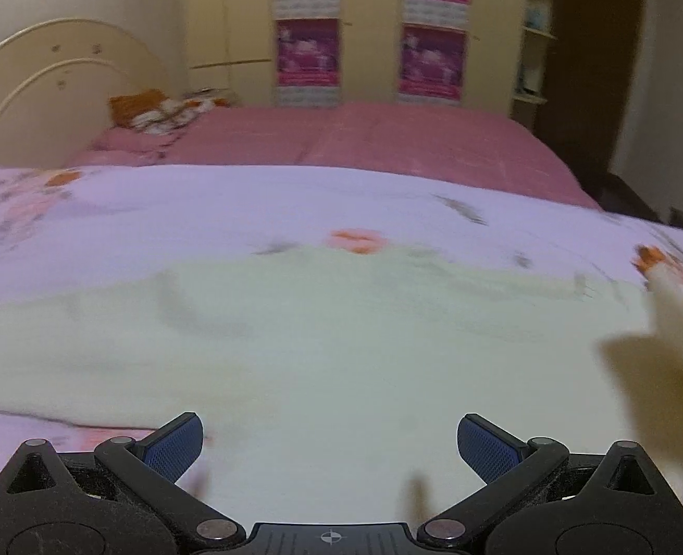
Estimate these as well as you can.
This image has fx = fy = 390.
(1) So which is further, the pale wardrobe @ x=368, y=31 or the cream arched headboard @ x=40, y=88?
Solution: Out of the pale wardrobe @ x=368, y=31 and the cream arched headboard @ x=40, y=88, the one further from the camera is the pale wardrobe.
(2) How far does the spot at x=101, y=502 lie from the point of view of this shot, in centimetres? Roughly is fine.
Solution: From the viewpoint of this photo, the spot at x=101, y=502 is 6 centimetres away.
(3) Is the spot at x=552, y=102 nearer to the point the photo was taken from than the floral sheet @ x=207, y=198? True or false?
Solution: False.
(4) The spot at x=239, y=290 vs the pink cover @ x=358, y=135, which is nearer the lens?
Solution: Out of the spot at x=239, y=290 and the pink cover @ x=358, y=135, closest to the camera is the spot at x=239, y=290.
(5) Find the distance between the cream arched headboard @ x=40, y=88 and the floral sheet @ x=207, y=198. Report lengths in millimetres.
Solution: From the cream arched headboard @ x=40, y=88 to the floral sheet @ x=207, y=198 it is 1299 millimetres.
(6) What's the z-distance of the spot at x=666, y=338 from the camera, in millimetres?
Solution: The estimated depth of the spot at x=666, y=338 from the camera is 255 millimetres.
